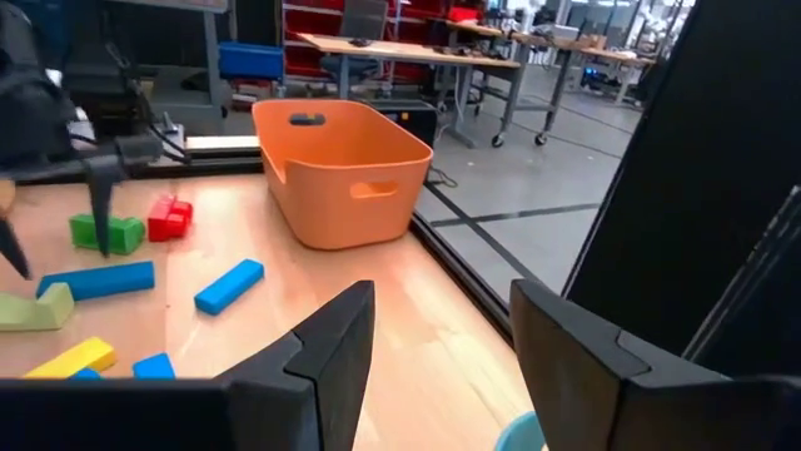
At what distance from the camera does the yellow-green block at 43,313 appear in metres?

0.336 metres

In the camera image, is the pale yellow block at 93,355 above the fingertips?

no

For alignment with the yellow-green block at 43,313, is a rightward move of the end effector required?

no

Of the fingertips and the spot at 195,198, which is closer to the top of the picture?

the spot at 195,198

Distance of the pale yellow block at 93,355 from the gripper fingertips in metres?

0.334 metres

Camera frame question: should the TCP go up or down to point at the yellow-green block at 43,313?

down

